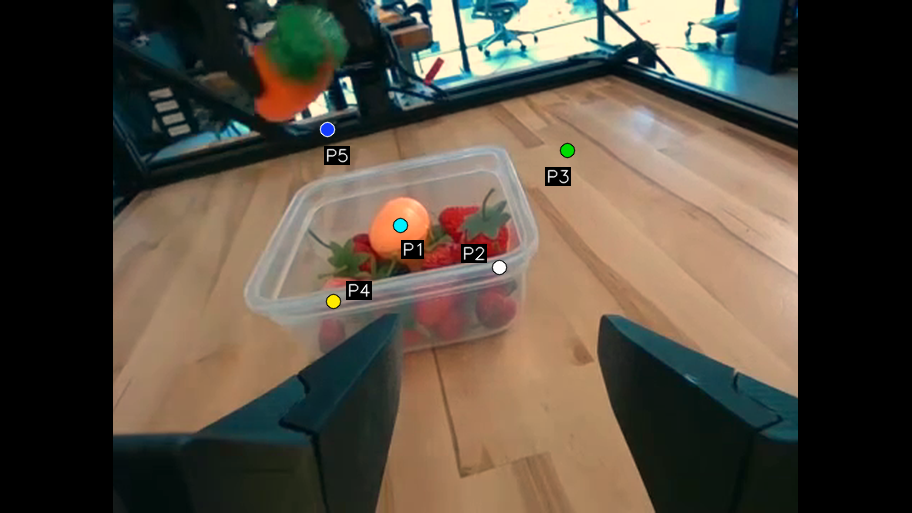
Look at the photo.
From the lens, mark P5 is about 27.5 inches away.
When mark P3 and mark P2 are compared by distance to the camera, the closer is mark P2.
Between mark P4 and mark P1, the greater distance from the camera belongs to mark P1.
